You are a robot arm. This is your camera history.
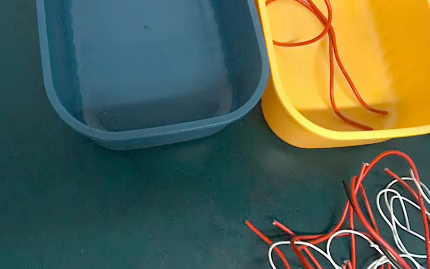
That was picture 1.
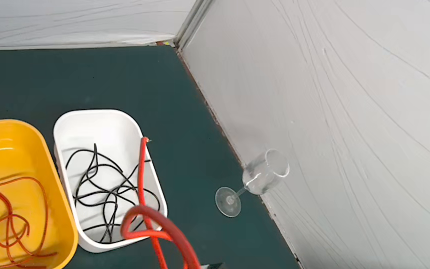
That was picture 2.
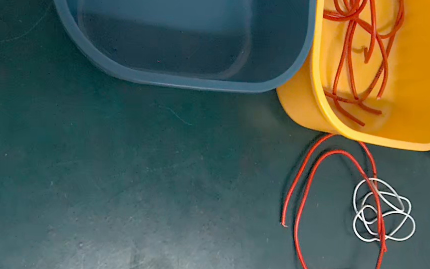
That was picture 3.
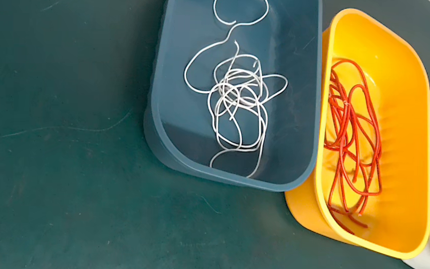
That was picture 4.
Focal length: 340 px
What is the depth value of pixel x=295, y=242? 358 mm.
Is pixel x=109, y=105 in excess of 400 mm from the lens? Nope.
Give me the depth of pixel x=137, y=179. 296 mm.
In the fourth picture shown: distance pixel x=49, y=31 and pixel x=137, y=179 143 mm.
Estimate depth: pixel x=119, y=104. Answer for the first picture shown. 295 mm.
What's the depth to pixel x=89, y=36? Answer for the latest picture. 305 mm.
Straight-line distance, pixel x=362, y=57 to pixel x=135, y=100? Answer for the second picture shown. 490 mm.
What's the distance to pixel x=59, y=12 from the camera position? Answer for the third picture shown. 165 mm.
